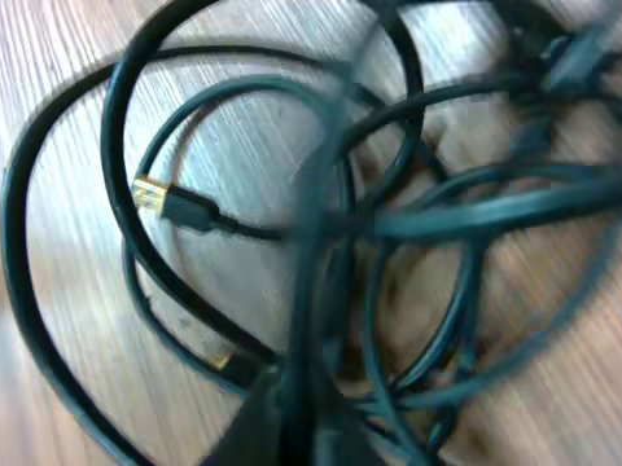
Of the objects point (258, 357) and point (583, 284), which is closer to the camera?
point (583, 284)

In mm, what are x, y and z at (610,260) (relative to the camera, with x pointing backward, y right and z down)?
(-127, 89, 8)

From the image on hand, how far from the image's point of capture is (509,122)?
0.466 ft

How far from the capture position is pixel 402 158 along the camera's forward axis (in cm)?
14.9

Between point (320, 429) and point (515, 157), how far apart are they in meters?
0.113

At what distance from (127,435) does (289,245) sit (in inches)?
4.98

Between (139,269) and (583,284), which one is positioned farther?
(139,269)

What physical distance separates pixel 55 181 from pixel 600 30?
263mm

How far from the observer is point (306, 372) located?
0.079 metres

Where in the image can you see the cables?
[407, 221]

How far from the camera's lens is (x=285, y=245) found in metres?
0.169

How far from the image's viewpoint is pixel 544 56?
0.446 feet

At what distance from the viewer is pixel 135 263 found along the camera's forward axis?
20.4 centimetres

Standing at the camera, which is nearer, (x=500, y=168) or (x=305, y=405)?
(x=305, y=405)

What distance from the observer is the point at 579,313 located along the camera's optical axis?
0.129 metres

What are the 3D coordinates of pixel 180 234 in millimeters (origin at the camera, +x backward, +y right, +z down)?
(-195, -61, 1)

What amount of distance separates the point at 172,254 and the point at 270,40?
10.7 centimetres

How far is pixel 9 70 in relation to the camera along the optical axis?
266 millimetres
